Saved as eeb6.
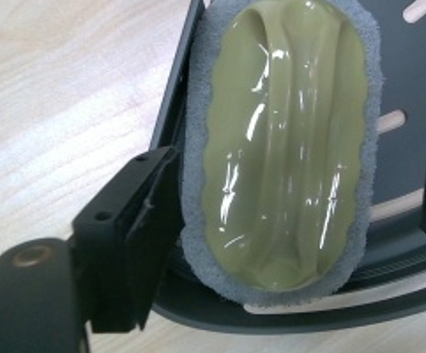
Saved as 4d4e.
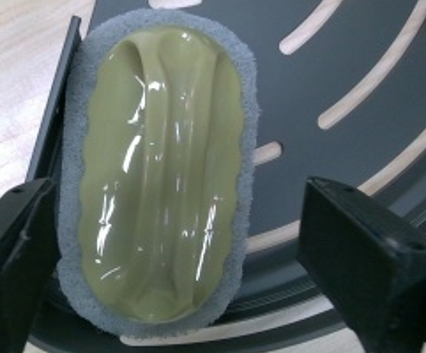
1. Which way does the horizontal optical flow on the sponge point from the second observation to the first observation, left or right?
Right
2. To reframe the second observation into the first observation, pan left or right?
Left
